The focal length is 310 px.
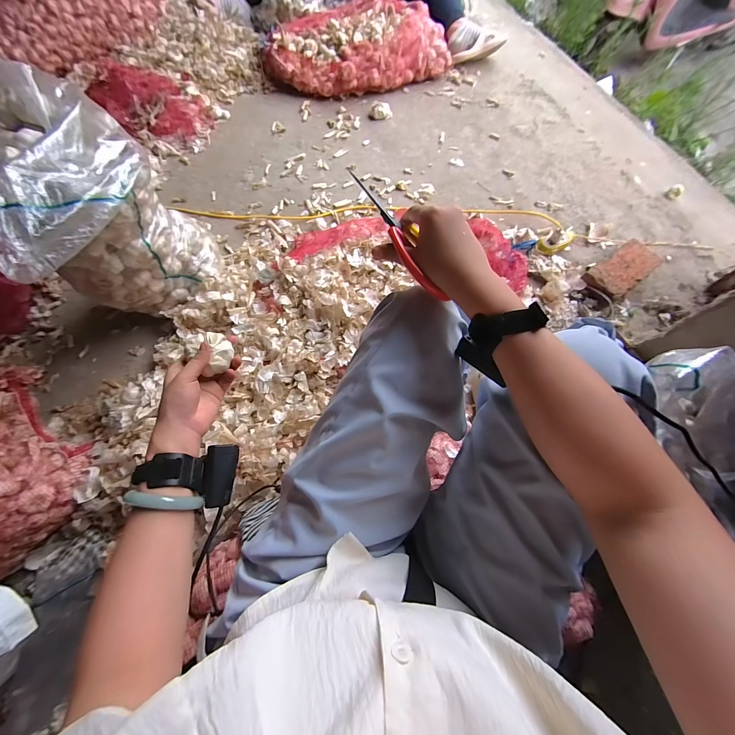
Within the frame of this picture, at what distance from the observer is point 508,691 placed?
7.18 inches

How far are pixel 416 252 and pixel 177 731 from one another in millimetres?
360

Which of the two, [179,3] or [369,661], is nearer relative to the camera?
[369,661]

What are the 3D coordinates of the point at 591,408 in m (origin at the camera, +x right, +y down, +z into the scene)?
(0.178, 0.032, 0.250)

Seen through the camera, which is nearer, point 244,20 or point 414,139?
point 414,139

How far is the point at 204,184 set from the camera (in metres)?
1.090

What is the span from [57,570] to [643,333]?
1439 mm

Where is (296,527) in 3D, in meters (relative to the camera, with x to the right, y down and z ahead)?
(-0.077, 0.172, 0.338)

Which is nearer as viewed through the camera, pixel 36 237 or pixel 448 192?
pixel 36 237

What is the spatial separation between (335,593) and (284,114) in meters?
1.519

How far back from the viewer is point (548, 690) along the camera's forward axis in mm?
178

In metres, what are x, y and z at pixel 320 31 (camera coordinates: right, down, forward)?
(-0.179, -1.292, 1.204)

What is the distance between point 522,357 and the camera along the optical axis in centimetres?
27.3

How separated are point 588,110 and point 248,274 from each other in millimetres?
1428

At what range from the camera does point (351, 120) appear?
3.912 ft

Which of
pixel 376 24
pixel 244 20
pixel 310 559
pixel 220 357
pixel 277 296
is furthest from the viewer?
pixel 244 20

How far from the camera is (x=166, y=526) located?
1.029 feet

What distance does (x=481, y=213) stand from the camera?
1003 millimetres

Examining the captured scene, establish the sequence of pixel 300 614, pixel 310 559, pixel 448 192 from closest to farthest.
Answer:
pixel 300 614
pixel 310 559
pixel 448 192

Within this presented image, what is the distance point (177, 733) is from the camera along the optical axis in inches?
5.26

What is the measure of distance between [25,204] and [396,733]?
69.8 cm

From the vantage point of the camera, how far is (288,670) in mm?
184

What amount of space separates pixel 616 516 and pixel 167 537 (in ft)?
1.293
